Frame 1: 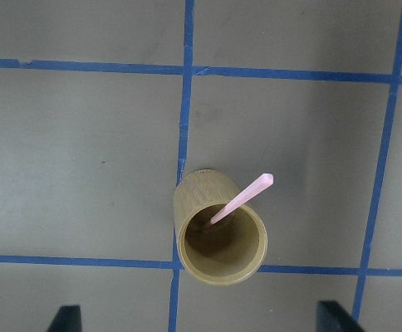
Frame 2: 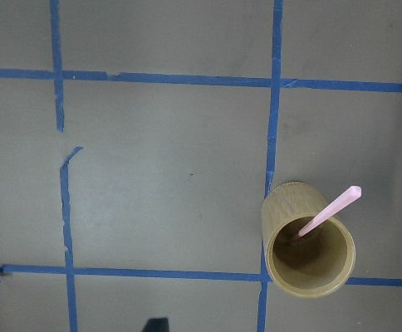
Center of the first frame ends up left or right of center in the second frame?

right

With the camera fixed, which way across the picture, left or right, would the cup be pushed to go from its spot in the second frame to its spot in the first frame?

left

